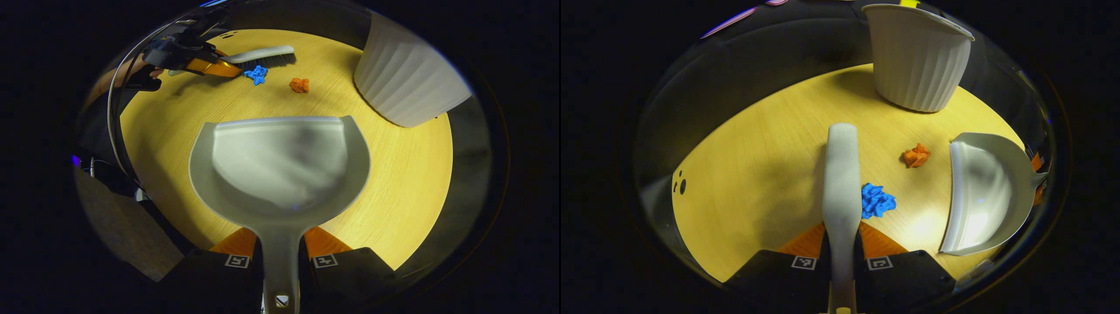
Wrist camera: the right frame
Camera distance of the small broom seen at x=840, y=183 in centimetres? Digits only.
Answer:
12.0
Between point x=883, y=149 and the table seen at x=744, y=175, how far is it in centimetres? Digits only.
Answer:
25.2
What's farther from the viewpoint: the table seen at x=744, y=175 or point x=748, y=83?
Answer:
point x=748, y=83
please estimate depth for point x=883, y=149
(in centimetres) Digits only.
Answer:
21.5
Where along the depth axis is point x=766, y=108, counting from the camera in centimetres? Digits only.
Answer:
30.2
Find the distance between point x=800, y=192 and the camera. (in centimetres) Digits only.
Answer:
19.3
